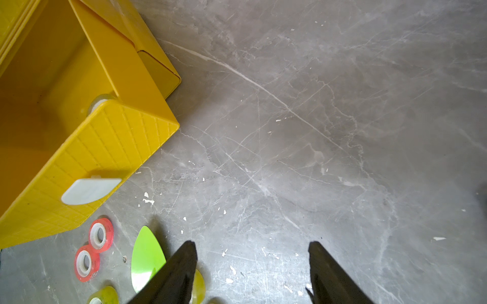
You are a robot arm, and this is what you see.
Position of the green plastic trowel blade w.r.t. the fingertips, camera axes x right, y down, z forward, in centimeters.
-14.9, 9.0, 15.7
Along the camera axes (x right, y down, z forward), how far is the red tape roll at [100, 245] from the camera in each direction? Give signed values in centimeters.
-24.9, 14.6, 28.8
